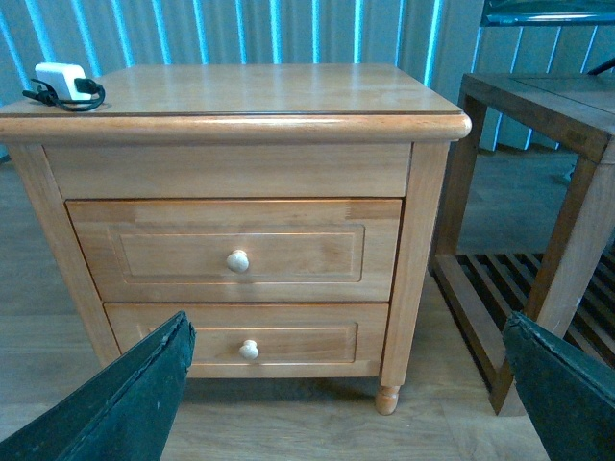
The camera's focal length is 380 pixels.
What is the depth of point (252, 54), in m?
1.379
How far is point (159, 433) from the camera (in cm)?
8.2
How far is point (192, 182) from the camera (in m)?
0.398
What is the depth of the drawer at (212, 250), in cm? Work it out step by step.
Real span ≈ 36.4 cm
Endpoints: (84, 251), (395, 250)
Apparent span = sqrt((395 - 84)^2 + (251 - 250)^2) = 311 px
Depth = focal length * real span / apparent span = 380 * 36.4 / 311 = 44.5 cm
